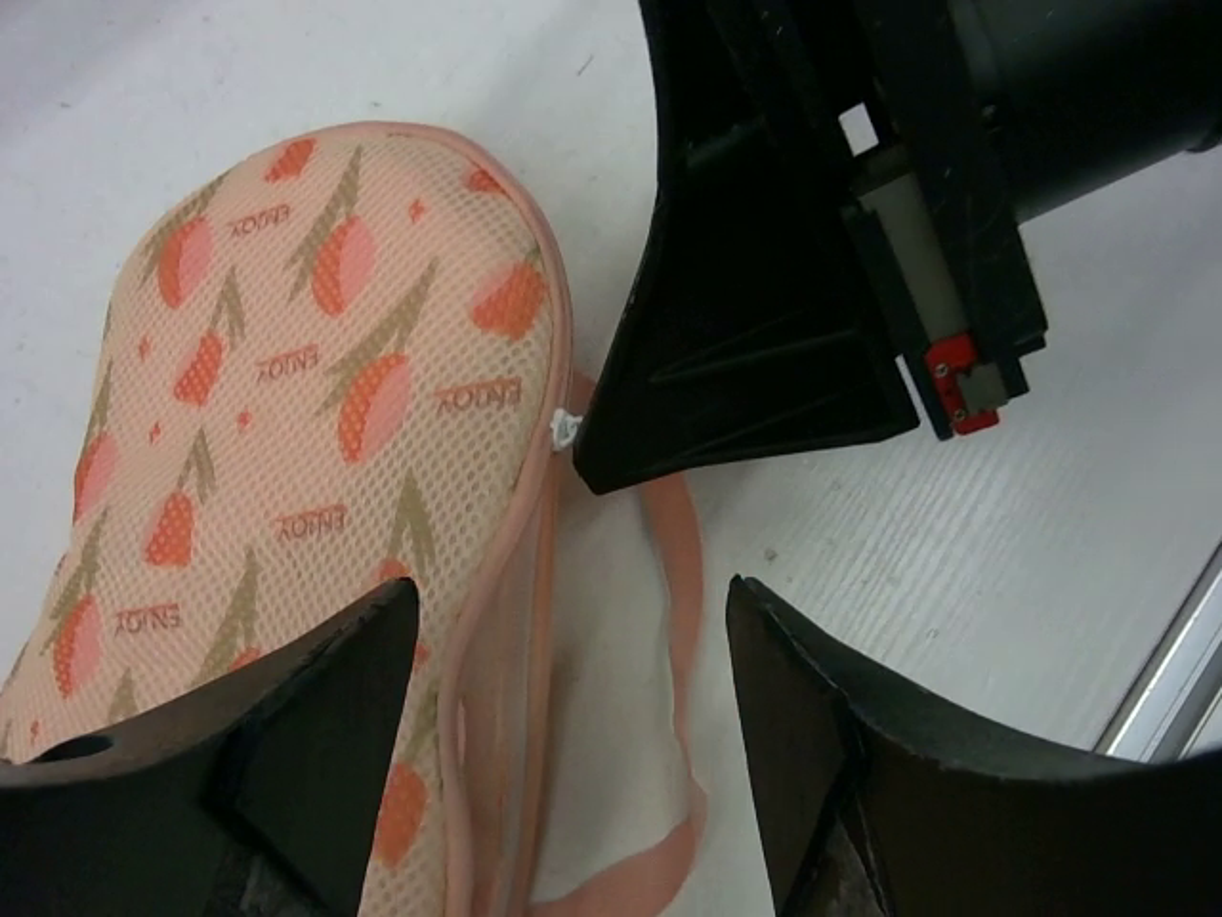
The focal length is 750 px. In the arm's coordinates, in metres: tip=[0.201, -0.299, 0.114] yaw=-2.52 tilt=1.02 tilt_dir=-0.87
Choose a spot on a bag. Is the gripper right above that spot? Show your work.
Bag: pixel (329, 419)
Where the gripper would land: (630, 589)
Gap right in the image ≈ -0.075 m
Gap up in the image ≈ 0.044 m
Image right, in the arm's axes = (cos(yaw), sin(yaw)) = (cos(-2.52), sin(-2.52)) = (-0.813, -0.582)
Image up, in the arm's axes = (-sin(yaw), cos(yaw)) = (0.582, -0.813)
Move = gap right × image right + gap up × image up = -0.075 × (-0.813, -0.582) + 0.044 × (0.582, -0.813) = (0.087, 0.008) m
Goal = tip + move = (0.201, -0.299) + (0.087, 0.008) = (0.288, -0.291) m
Length of the move = √(0.087² + 0.008²) = 0.087 m
Lined up (within 0.02 m)? 0.087 ≥ 0.02, so no
